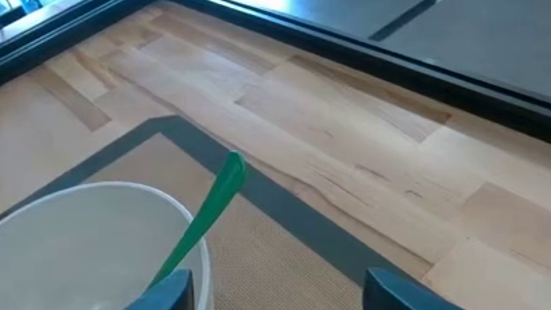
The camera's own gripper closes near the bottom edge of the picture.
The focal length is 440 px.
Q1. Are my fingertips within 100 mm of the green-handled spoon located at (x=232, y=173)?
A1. yes

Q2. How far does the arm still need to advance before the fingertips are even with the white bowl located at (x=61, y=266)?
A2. approximately 0.129 m

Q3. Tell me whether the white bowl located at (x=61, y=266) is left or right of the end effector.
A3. left

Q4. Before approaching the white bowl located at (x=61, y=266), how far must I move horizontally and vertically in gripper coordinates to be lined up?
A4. left: 0.117 m, down: 0.060 m

